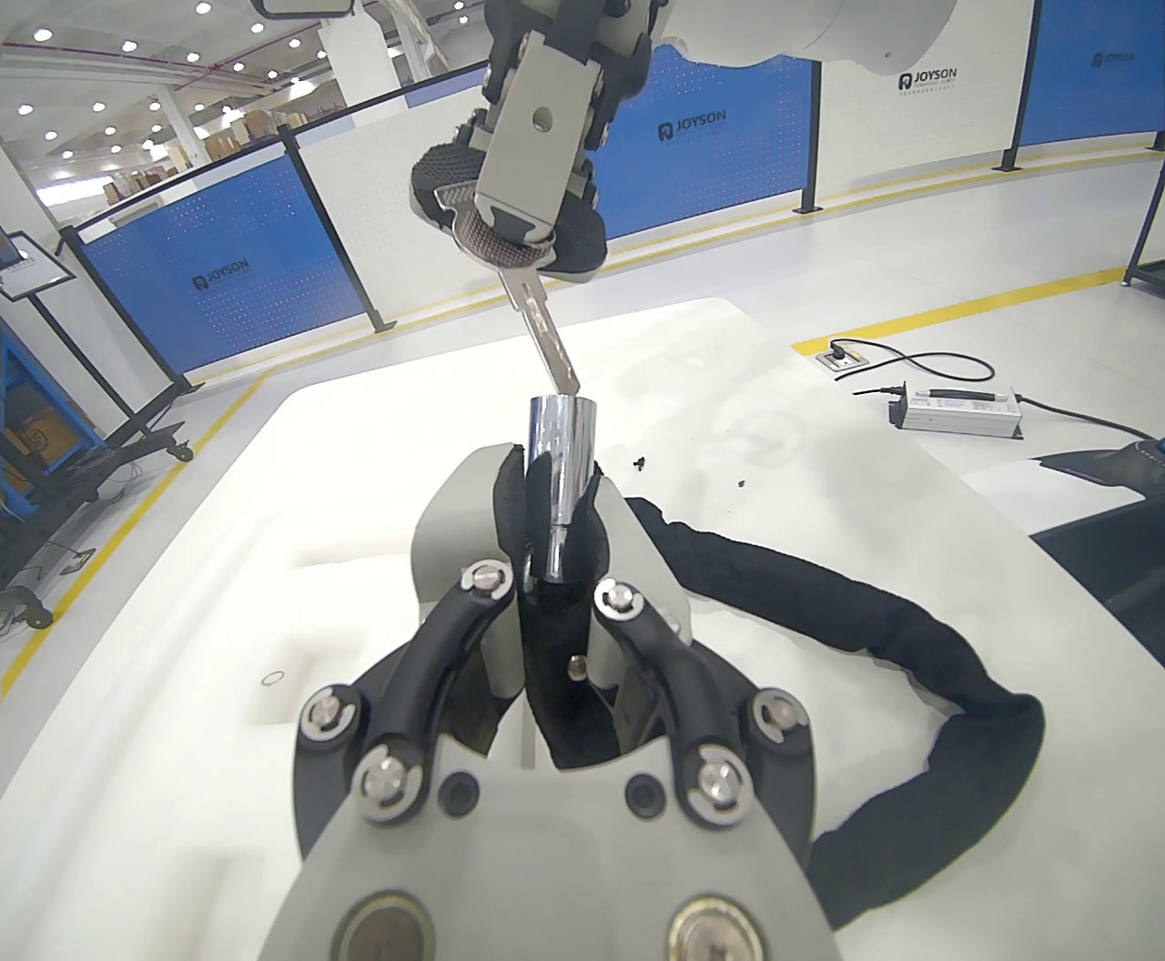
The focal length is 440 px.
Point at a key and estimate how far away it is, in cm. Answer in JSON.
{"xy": [545, 331], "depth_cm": 13.1}
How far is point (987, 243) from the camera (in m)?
1.88
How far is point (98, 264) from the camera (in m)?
2.50
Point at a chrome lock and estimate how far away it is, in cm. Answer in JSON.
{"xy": [557, 455], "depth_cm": 12.2}
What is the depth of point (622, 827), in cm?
5.4
